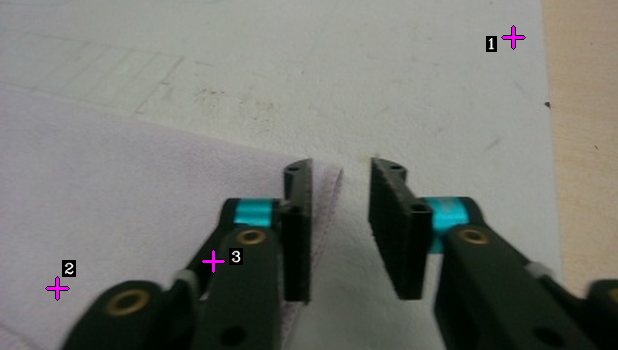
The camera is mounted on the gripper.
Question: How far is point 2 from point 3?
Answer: 89 millimeters

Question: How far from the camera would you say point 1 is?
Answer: 175 millimeters

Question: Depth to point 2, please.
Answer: 117 millimeters

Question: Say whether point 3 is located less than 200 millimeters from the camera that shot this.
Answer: yes

